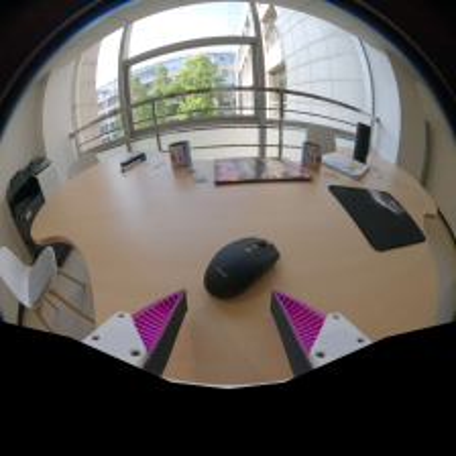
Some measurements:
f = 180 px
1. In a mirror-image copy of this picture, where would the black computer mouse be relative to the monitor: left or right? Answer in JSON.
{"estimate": "right"}
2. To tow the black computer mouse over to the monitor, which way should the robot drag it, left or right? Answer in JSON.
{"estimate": "right"}
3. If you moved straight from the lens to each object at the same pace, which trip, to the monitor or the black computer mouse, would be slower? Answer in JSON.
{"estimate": "the monitor"}
